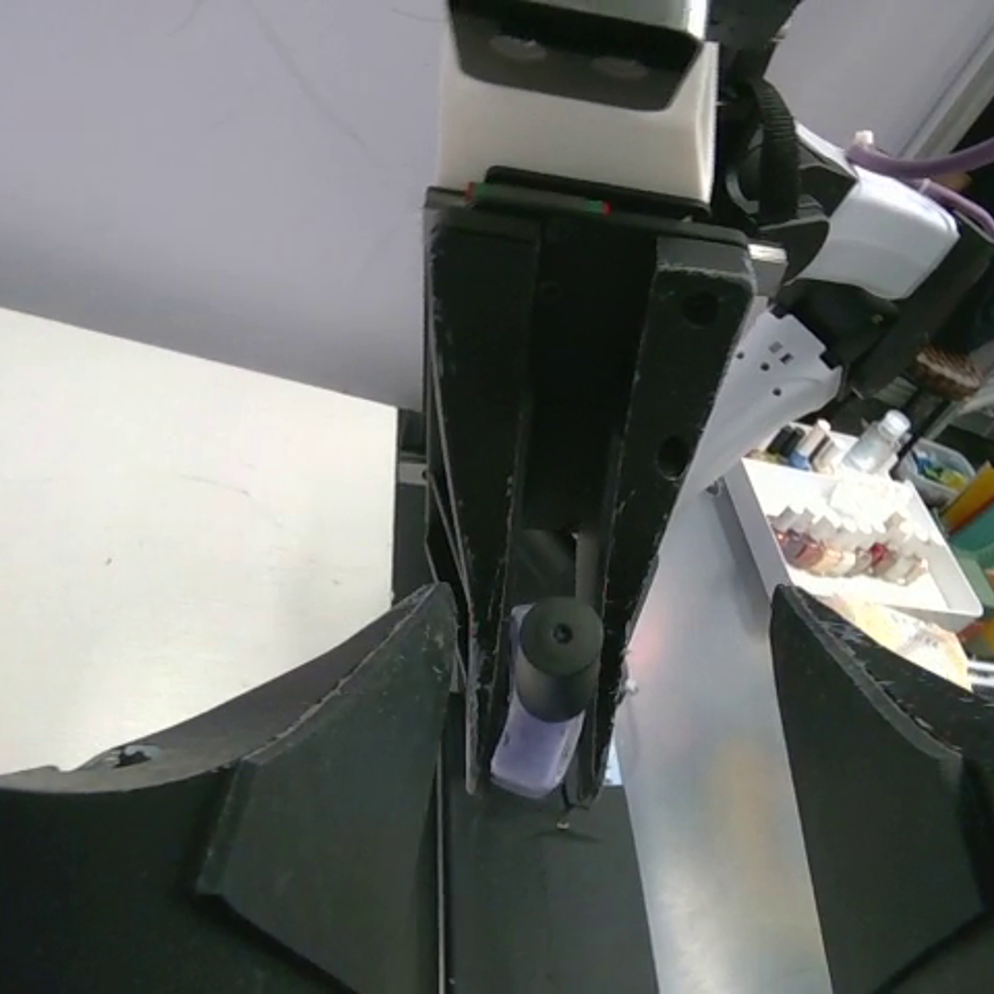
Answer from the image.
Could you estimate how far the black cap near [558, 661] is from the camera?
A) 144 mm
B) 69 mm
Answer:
A)
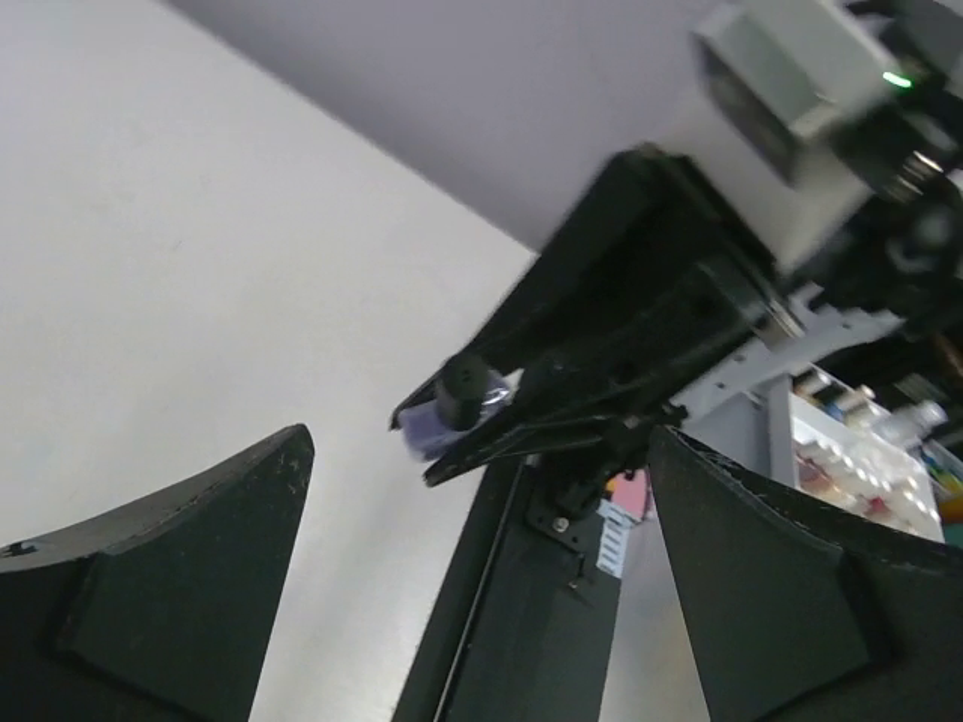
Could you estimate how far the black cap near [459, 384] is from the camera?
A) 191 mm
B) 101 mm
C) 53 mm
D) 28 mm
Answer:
A)
